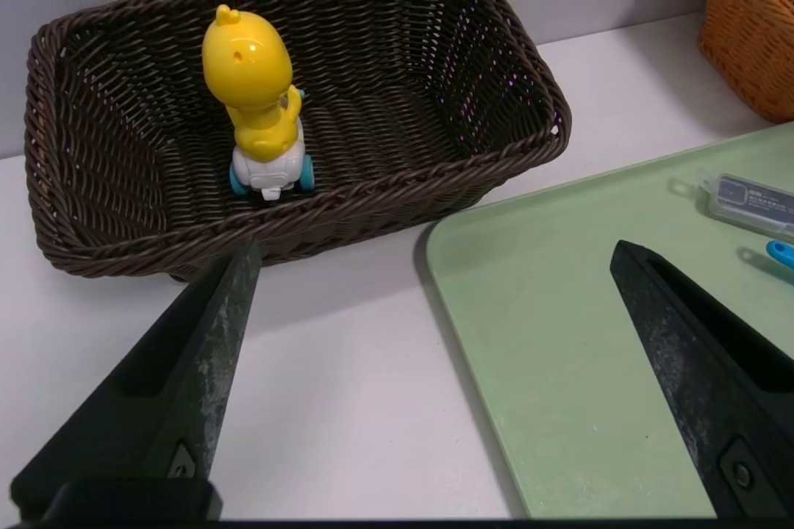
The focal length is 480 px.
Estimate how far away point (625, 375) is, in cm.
30.2
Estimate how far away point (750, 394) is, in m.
0.07
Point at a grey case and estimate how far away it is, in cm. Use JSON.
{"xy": [787, 213], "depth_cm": 34.3}
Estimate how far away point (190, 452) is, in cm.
7.9
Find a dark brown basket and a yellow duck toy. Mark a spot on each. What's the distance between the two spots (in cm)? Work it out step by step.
Dark brown basket: pixel (515, 147), depth ≈ 26.6 cm
Yellow duck toy: pixel (256, 111), depth ≈ 29.3 cm
Gap across the image ≈ 15.7 cm
Depth gap = 29.3 − 26.6 = 2.7 cm
Total distance = √(gap across the image² + depth gap²) = √(15.7² + 2.7²) = 15.9 cm
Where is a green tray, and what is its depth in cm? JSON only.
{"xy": [589, 367], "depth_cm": 30.4}
